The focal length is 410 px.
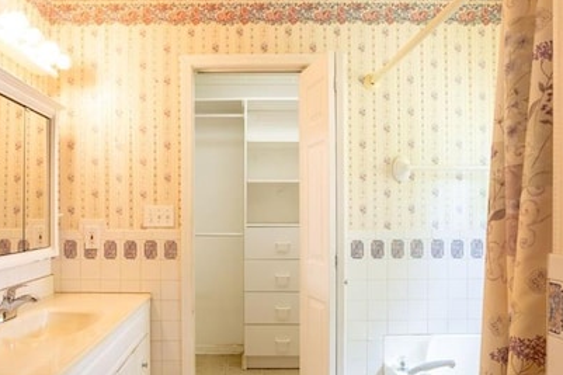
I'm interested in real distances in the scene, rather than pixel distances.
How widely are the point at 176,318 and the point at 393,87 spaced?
5.97ft

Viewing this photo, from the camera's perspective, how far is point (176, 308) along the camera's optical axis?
2227 mm

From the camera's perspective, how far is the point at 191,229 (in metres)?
2.26

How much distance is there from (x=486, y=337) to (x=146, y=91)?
6.60 feet

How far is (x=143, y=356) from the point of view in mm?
2025

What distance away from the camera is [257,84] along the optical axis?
142 inches

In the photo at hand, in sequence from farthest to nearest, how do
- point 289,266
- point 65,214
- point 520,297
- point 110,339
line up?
point 289,266 → point 65,214 → point 110,339 → point 520,297

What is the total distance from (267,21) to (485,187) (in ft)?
5.19

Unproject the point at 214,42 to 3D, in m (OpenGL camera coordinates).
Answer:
(-0.40, 0.82, -2.38)

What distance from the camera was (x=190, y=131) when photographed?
2.29 metres

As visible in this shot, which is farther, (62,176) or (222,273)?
(222,273)

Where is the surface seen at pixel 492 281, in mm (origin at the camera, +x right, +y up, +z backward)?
(550, -253, -1129)

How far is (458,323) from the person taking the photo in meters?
2.42

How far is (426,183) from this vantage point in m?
2.48

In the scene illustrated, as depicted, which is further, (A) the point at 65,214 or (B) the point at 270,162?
(B) the point at 270,162

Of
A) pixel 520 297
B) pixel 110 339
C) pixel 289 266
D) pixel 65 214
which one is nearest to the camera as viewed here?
pixel 520 297

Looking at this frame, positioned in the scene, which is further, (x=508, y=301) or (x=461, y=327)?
(x=461, y=327)

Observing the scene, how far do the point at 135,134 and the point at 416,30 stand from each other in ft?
5.64

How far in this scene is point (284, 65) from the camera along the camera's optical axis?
2.40 metres

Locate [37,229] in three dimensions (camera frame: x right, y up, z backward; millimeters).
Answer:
(-1197, -206, -1875)

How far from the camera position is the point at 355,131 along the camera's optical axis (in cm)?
246

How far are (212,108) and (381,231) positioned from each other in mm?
2024

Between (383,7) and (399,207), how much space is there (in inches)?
45.4
